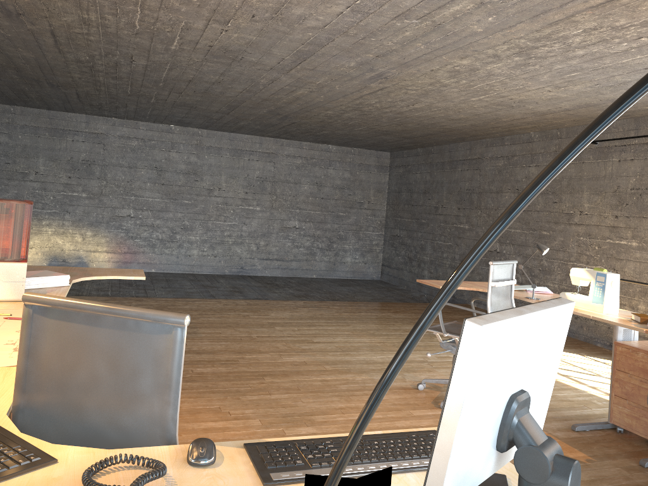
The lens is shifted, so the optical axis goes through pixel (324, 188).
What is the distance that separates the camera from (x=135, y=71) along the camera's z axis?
5.72 metres

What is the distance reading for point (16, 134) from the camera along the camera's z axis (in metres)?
9.04

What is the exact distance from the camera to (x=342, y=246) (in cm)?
1101

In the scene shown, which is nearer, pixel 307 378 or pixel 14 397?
pixel 14 397

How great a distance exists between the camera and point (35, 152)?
913cm

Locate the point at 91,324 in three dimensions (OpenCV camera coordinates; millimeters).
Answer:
(-545, 318, 1310)

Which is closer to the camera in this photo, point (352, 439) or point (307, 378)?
point (352, 439)

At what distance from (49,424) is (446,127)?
272 inches

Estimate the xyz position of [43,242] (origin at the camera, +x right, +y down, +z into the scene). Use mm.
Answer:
(-4606, 875, 9168)

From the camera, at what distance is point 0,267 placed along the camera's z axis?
2505mm

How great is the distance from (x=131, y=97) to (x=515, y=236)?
5.46 metres

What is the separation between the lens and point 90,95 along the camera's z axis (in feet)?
24.5

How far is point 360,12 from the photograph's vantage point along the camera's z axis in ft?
11.5

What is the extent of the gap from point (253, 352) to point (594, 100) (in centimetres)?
395

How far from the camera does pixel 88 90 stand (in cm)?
704

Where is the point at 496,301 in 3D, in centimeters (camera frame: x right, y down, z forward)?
(119, 78, 384)

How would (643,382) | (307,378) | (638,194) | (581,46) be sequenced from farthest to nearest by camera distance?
(638,194), (307,378), (581,46), (643,382)

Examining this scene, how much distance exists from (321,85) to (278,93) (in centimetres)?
76

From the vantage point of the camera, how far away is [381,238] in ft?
37.1

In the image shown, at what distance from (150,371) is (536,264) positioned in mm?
6732

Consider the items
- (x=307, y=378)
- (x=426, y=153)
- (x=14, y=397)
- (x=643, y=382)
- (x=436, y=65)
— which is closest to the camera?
(x=14, y=397)

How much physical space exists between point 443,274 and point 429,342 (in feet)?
11.7

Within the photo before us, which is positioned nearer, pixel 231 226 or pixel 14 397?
pixel 14 397
